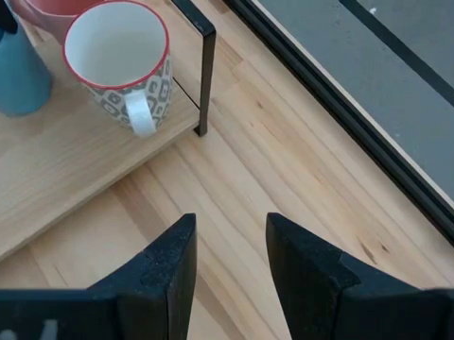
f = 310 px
From which side should air be blown at the handle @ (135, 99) to move it toward the photo's middle, right or left?
left
Panning which way, left or right, would be a mistake if you want the handle centred in the shot?
right
In a 1x2 grid whose cells are indexed by increasing x, which cell contains the patterned white mug, column 1 or column 0?
column 0
